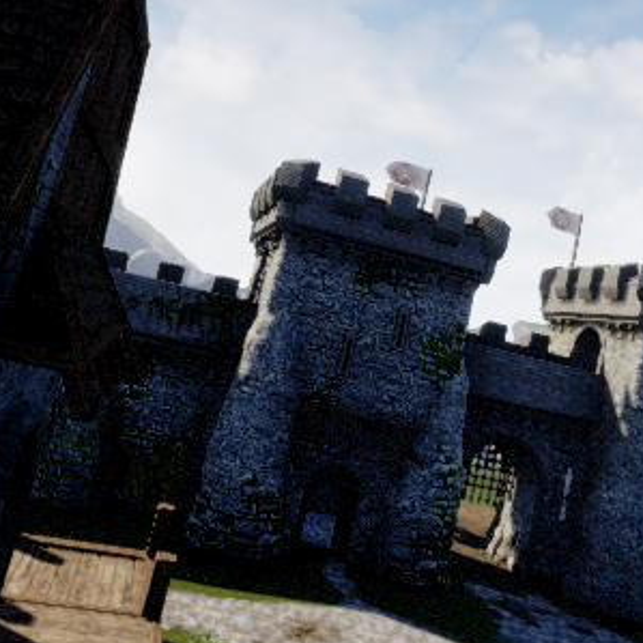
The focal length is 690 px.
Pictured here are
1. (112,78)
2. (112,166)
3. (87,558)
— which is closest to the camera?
(112,78)

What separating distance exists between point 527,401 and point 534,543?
739cm

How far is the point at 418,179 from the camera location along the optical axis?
139 feet

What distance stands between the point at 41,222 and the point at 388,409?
27932 mm

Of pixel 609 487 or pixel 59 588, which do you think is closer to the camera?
pixel 59 588

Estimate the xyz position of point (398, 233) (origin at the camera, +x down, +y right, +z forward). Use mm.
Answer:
(-4376, 3756, 32419)

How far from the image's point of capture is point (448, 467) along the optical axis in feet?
109

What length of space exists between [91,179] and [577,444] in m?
35.7

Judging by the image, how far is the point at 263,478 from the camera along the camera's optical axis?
1227 inches

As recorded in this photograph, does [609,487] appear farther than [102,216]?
Yes

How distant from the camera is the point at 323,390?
32.5m

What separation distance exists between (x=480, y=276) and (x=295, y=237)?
366 inches

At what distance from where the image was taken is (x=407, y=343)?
33280 millimetres

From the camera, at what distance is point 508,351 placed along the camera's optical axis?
136 ft

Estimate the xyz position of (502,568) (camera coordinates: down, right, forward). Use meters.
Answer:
(13.03, 10.00, 39.90)

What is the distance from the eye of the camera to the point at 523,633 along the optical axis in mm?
29847

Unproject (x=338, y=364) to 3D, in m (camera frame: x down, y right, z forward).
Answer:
(1.71, 0.89, 32.56)

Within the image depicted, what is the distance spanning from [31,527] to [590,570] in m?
26.0

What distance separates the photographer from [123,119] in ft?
33.2

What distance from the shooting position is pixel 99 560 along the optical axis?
1567 centimetres

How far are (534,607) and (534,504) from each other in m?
6.74

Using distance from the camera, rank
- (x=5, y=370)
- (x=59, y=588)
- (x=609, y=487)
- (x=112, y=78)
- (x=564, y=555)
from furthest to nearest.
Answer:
(x=564, y=555) → (x=609, y=487) → (x=59, y=588) → (x=112, y=78) → (x=5, y=370)

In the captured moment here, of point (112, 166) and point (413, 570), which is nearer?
point (112, 166)
